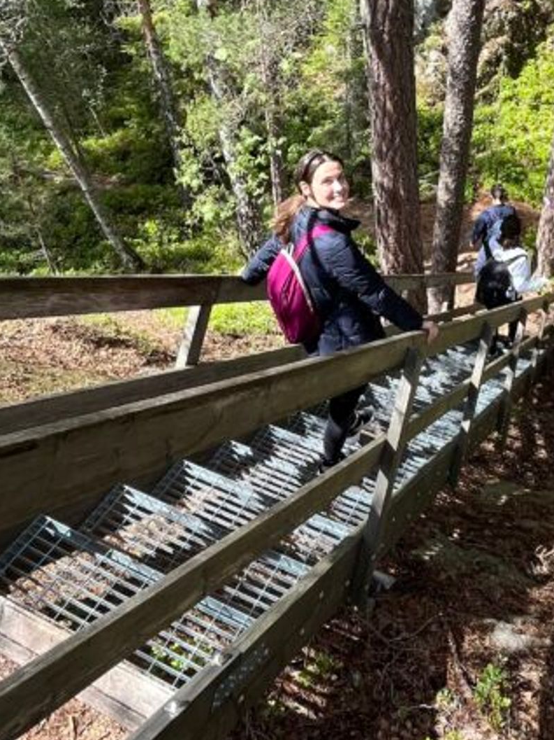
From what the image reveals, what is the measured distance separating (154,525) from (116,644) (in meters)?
1.69

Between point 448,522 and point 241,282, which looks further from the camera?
point 448,522

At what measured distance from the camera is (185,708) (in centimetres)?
235

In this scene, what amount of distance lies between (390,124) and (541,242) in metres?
4.75

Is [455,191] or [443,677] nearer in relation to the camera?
[443,677]

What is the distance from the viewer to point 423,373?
6.78m

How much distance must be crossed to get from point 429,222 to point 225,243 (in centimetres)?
503

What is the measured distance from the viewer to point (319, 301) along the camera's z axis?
3.80 m

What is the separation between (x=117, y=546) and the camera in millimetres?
3645

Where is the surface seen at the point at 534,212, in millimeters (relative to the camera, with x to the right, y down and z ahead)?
(5121, -3103, 13434)

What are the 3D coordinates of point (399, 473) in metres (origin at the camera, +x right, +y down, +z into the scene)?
(0.71, 0.53, 4.23)

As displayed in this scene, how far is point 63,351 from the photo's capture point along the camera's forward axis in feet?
26.3

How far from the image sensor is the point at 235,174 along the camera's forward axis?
41.1ft

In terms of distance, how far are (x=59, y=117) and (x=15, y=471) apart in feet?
47.6

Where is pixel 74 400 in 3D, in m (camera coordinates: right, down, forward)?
(-0.86, 0.07, 3.47)

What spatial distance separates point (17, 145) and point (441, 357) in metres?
12.3

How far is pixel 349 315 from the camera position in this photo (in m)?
3.84

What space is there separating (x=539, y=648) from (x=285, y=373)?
2.24 meters

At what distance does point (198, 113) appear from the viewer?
39.6ft

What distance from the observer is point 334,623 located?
3.81m

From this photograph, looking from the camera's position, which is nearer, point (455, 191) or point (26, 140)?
point (455, 191)

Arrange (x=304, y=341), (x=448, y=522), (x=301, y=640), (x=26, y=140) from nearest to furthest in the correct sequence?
(x=301, y=640)
(x=304, y=341)
(x=448, y=522)
(x=26, y=140)

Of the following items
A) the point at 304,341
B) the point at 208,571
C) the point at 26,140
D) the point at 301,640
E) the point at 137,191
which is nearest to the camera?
the point at 208,571
